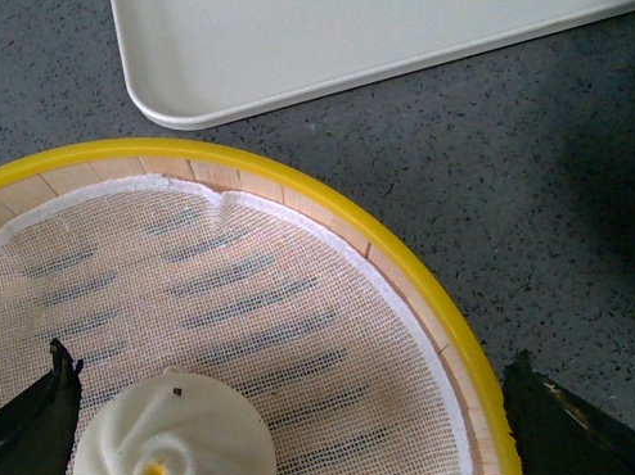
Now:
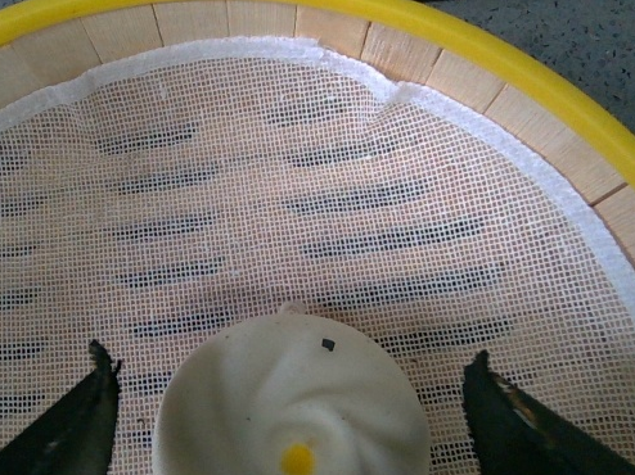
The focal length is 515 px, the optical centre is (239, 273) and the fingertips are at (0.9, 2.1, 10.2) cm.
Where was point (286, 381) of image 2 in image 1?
[147, 422]
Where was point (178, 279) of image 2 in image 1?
[92, 363]
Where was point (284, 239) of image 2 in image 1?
[167, 319]
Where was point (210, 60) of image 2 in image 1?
[94, 199]
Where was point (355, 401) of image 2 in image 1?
[196, 428]
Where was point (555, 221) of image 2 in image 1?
[351, 270]
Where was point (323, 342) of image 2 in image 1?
[174, 390]
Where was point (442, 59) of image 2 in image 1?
[242, 174]
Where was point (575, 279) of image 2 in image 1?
[375, 310]
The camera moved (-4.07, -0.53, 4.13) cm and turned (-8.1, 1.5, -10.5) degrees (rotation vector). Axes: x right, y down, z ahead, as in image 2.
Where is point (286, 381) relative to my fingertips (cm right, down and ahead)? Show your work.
Same point in image 1: (147, 422)
Lens distortion: small
With the camera's turn undone = (147, 422) rotated by (8.1, -1.5, 10.5) degrees = (117, 327)
Disparity in x = 117 - 286 = -169 px
Pixels from centre = 117 - 239 = -122 px
Depth = (focal length * move right - pixels from centre * move ahead) / disparity = (515 * (-4.07) - (-122) * 4.13) / (-169) = (-2096.05 - (-503.86)) / (-169) = -1592.19 / (-169) = 9.4 cm
Right of the camera = (x - centre x) * depth / focal length = (286 - 239) * 9.4 / 515 = 0.9 cm
Down from the camera = (y - centre y) * depth / focal length = (381 - 273) * 9.4 / 515 = 2.0 cm
Offset = (right, down, depth) - fingertips = (0.9, 2.0, 9.4) - (0.9, 2.1, 10.2) = (0.0, -0.1, -0.8) cm
If I closed now, would that point be between the fingertips? yes
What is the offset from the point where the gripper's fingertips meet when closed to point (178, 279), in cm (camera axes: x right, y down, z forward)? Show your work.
Same point in image 1: (92, 363)
Lens distortion: small
With the camera's turn undone = (92, 363) rotated by (8.1, -1.5, 10.5) degrees = (72, 261)
Disparity in x = 72 - 178 = -106 px
Pixels from centre = 72 - 239 = -167 px
Depth = (focal length * move right - pixels from centre * move ahead) / disparity = (515 * (-4.07) - (-167) * 4.13) / (-106) = (-2096.05 - (-689.71)) / (-106) = -1406.34 / (-106) = 13.3 cm
Right of the camera = (x - centre x) * depth / focal length = (178 - 239) * 13.3 / 515 = -1.6 cm
Down from the camera = (y - centre y) * depth / focal length = (279 - 273) * 13.3 / 515 = 0.2 cm
Offset = (right, down, depth) - fingertips = (-1.6, 0.2, 13.3) - (0.9, 2.1, 10.2) = (-2.5, -1.9, 3.1) cm
If I closed now, would that point be between the fingertips? no
